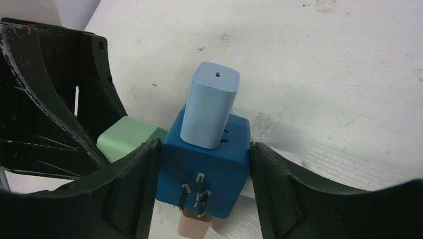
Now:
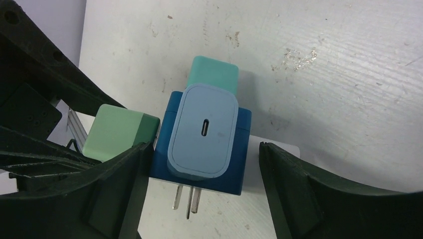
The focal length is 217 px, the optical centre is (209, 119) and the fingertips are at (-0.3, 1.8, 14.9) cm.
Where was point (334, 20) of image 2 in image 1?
[293, 94]
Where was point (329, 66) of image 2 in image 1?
[293, 126]
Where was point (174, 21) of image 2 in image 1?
[158, 88]
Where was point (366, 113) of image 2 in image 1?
[325, 160]
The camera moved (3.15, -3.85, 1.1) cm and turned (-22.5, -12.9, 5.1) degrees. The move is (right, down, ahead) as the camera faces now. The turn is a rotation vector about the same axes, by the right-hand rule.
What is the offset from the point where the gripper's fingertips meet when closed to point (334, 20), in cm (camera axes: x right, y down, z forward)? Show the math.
Match in image 1: (293, 94)
Lens distortion: small
With the camera's turn undone = (293, 94) rotated by (22.5, 12.9, -5.1) degrees = (368, -26)
Shift in y = -26 − 20 = -46 px
Pixels from centre = -26 − 119 = -145 px
Depth = (focal length × move down − pixels from centre × move ahead) / shift = (217 × (-3.85) − (-145) × 1.1) / (-46) = (-835.45 − (-159.5)) / (-46) = -675.95 / (-46) = 14.7 cm
Right of the camera ≈ 8.6 cm
Down from the camera ≈ -6.8 cm
From the fingertips = (right, down, depth) − fingertips = (8.6, -6.8, 14.7) − (-0.3, 1.8, 14.9) = (8.9, -8.6, -0.2) cm
Between the fingers? no
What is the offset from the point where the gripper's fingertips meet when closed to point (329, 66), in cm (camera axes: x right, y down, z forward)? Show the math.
Match in image 1: (293, 126)
Lens distortion: small
With the camera's turn undone = (293, 126) rotated by (22.5, 12.9, -5.1) degrees = (362, 20)
Shift in y = 20 − 66 = -46 px
Pixels from centre = 20 − 119 = -99 px
Depth = (focal length × move down − pixels from centre × move ahead) / shift = (217 × (-3.85) − (-99) × 1.1) / (-46) = (-835.45 − (-108.9)) / (-46) = -726.55 / (-46) = 15.8 cm
Right of the camera = (x − centre x) × depth / focal length = (329 − 209) × 15.8 / 217 = 8.7 cm
Down from the camera = (y − centre y) × depth / focal length = (66 − 119) × 15.8 / 217 = -3.9 cm
From the fingertips = (right, down, depth) − fingertips = (8.7, -3.9, 15.8) − (-0.3, 1.8, 14.9) = (9.0, -5.7, 0.9) cm
Between the fingers? no
